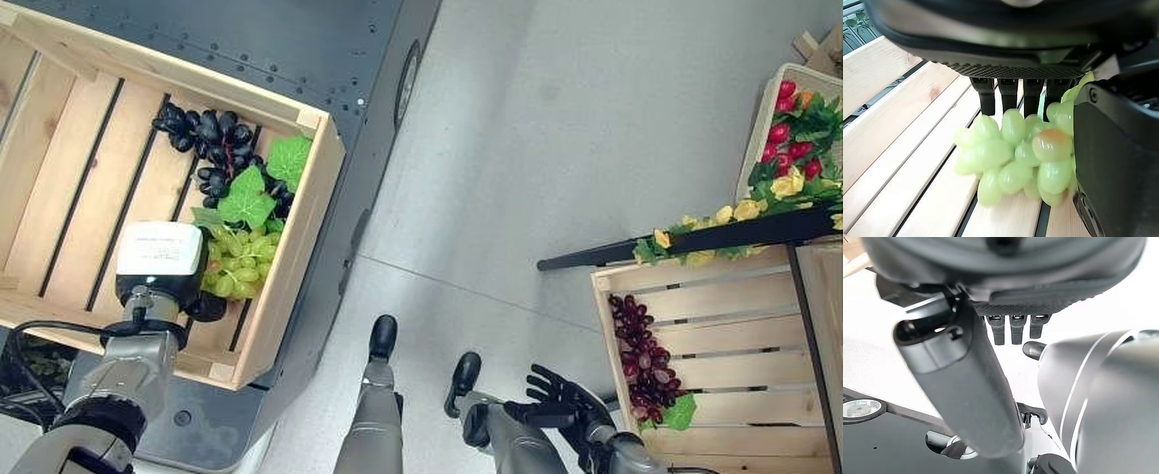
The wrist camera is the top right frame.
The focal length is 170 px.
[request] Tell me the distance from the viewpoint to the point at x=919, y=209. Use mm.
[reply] Close to 180 mm.
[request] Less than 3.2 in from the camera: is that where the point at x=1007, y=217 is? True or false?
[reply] false
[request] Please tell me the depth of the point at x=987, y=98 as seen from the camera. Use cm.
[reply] Roughly 13.4 cm from the viewpoint.
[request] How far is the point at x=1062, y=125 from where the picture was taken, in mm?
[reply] 109 mm from the camera.
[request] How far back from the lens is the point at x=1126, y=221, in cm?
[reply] Estimated at 5.6 cm.
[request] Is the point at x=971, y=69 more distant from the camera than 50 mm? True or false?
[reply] true
